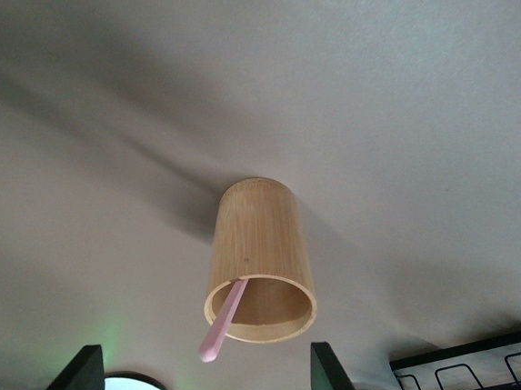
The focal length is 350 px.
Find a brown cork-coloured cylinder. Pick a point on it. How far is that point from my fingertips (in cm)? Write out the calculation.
Where the fingertips would meet: at (209, 347), depth ≈ 16.4 cm
Brown cork-coloured cylinder: at (259, 238), depth ≈ 26.4 cm
Forward = object depth − fingertip depth = 26.4 − 16.4 = 10.0 cm
Right of the fingertips ≈ 3.1 cm
Down from the fingertips ≈ -4.6 cm
Straight-line distance = √(forward² + right² + down²) = √(10.0² + 3.1² + (-4.6)²) = 11.4 cm
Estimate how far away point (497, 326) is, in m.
0.437
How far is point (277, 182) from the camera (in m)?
0.332
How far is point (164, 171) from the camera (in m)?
0.333
